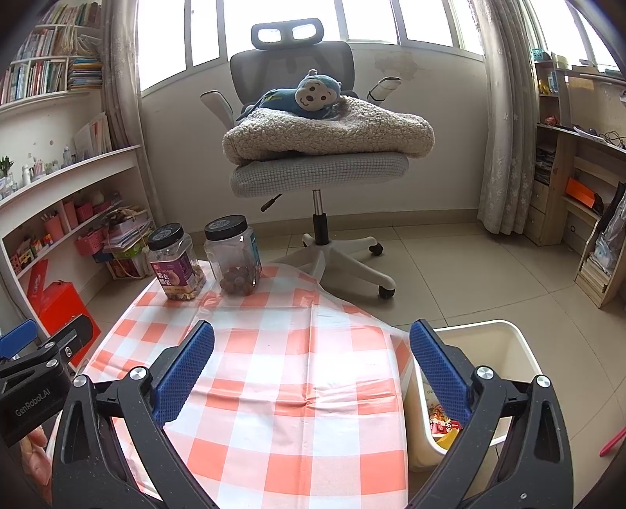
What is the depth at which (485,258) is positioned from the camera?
97.2cm

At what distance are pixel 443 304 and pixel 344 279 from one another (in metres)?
0.412

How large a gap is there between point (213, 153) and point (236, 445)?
135.1cm

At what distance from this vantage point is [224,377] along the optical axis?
33.8 centimetres

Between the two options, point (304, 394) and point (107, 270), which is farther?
point (107, 270)

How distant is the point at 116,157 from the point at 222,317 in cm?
118.4

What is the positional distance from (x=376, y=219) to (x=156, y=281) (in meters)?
1.177

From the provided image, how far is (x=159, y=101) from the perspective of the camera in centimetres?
100.7

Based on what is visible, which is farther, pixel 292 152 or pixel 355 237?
pixel 355 237

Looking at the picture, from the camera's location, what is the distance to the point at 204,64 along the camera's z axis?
0.935 m

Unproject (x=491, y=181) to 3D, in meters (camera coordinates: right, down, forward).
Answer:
(0.974, -0.410, 1.009)

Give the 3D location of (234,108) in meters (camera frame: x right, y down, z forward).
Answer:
(-0.423, -0.793, 1.070)

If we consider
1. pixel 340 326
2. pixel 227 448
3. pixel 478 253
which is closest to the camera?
pixel 227 448

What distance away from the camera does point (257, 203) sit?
1.353 m

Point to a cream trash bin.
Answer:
(520, 345)

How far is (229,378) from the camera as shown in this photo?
13.16 inches

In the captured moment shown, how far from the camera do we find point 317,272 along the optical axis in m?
0.865

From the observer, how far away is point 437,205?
52.10 inches
